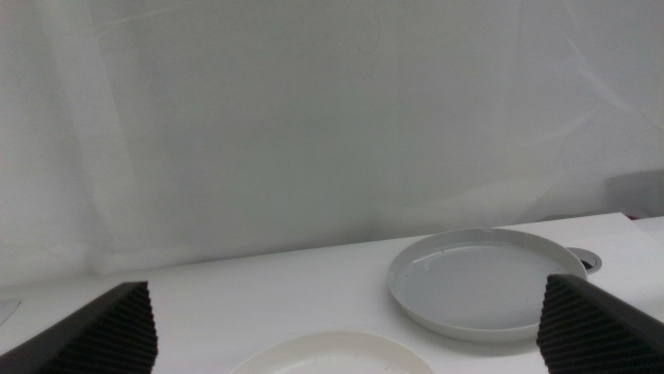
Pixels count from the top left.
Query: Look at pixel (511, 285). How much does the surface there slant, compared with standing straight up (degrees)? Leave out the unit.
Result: 89
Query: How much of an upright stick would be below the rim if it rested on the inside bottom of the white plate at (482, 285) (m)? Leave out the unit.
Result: 0.015
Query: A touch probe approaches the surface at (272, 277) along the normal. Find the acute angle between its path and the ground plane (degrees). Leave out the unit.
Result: 90
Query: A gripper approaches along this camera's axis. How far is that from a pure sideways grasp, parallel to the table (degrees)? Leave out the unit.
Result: 18
